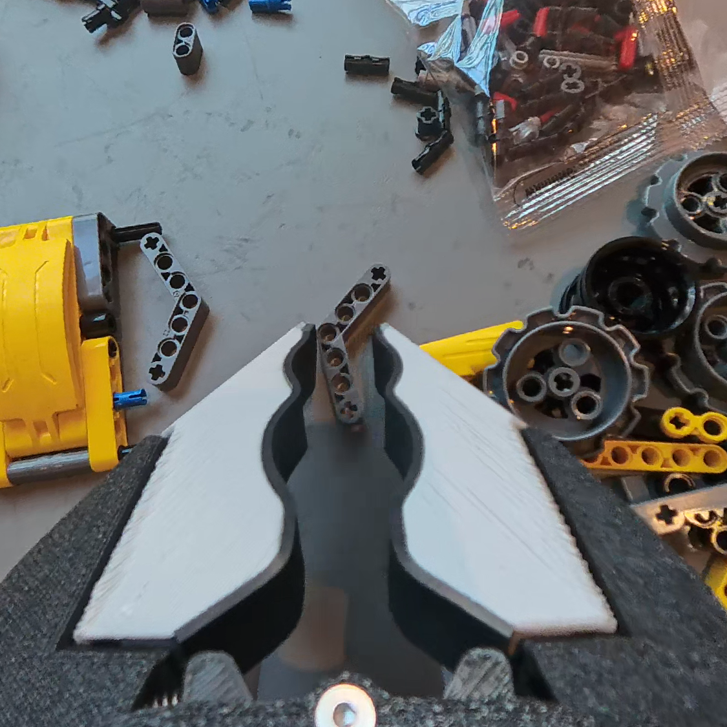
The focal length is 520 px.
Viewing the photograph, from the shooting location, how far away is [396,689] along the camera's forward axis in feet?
0.432

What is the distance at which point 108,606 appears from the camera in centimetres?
6.4

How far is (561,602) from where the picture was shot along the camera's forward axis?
0.067 metres

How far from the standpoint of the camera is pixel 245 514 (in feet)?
0.254

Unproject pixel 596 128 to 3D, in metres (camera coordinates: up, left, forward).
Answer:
(0.075, -0.075, 0.172)

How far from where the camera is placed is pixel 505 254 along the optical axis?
0.169 metres

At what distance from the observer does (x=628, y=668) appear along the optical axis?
0.059 meters

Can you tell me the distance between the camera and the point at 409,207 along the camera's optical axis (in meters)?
0.175

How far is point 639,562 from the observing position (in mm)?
72

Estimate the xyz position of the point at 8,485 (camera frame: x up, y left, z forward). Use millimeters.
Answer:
(-35, 101, 144)

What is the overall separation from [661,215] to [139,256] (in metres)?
0.164

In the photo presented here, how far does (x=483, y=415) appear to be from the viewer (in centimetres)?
10.1

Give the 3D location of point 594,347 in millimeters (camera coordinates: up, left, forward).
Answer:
(4, -60, 136)
